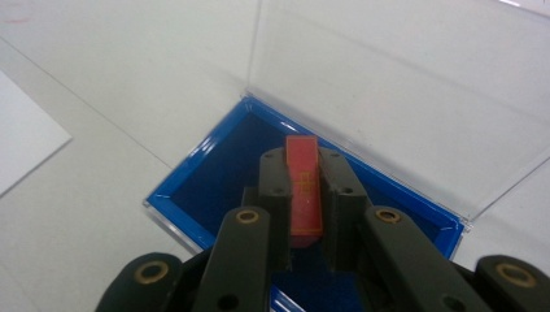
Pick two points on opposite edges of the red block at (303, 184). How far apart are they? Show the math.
Real span ≈ 3.9 cm
Endpoints: (301, 135), (307, 246)
Apparent span = √((307 - 301)² + (246 - 135)²) = 111 px
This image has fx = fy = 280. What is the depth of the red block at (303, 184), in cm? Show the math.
Depth = focal length × real span / apparent span = 280 × 3.9 / 111 = 9.8 cm
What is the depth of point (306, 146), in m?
0.100
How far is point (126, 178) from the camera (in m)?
0.167
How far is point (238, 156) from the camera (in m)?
0.153
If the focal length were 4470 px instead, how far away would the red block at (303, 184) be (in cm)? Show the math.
Depth = focal length × real span / apparent span = 4470 × 3.9 / 111 = 157.1 cm
